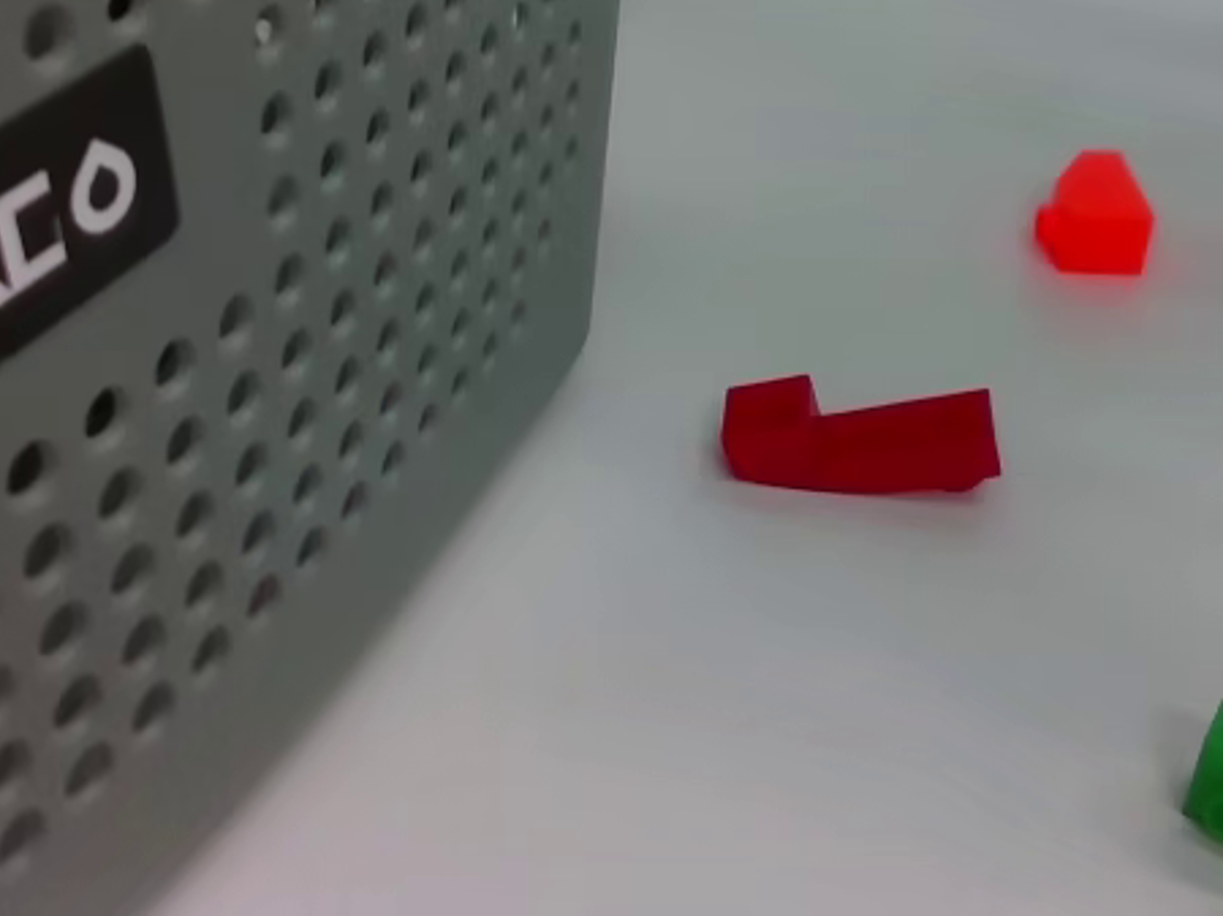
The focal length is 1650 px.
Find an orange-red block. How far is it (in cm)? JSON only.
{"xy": [1096, 224], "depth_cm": 36.4}
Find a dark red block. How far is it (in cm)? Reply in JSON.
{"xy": [914, 447], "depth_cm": 29.1}
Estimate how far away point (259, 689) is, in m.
0.212
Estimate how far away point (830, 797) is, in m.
0.235
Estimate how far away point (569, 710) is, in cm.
24.6
